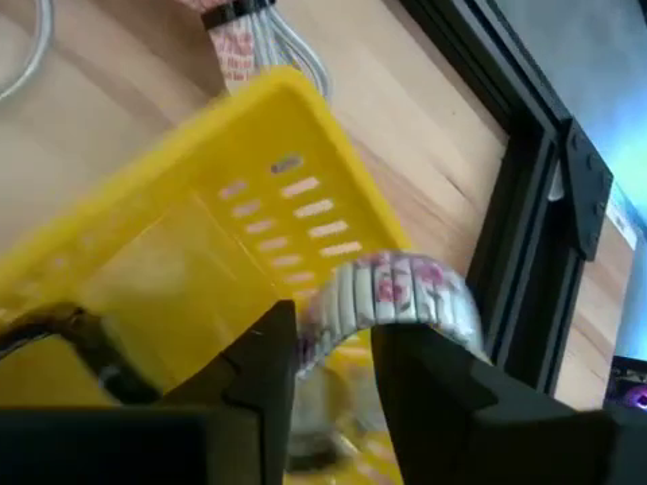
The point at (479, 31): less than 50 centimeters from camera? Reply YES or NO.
YES.

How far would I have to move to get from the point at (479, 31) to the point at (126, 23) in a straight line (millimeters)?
The distance is about 159 millimeters.

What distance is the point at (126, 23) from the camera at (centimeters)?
About 12.7 centimeters from the camera.

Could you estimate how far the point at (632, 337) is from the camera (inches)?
100.6 inches or so.

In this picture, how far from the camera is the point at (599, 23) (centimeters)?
Depth: 244.0 centimeters.

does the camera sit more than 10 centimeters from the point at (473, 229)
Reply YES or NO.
YES.

